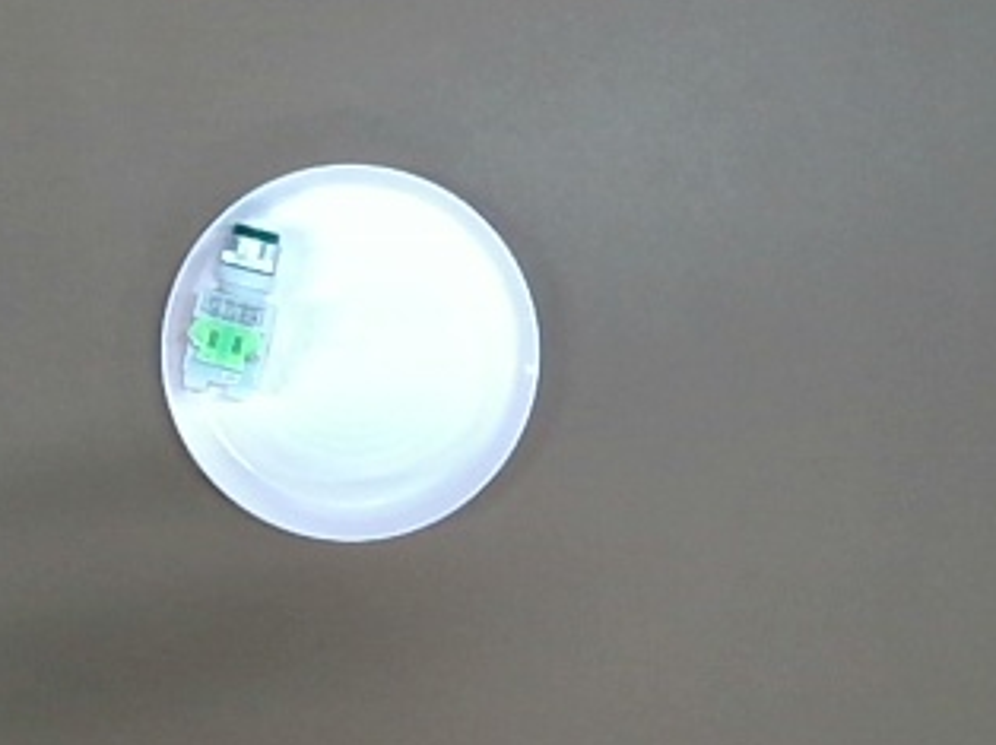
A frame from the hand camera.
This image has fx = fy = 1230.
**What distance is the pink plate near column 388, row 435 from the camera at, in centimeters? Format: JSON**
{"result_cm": 61.6}

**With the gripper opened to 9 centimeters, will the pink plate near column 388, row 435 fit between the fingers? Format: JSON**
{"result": false}

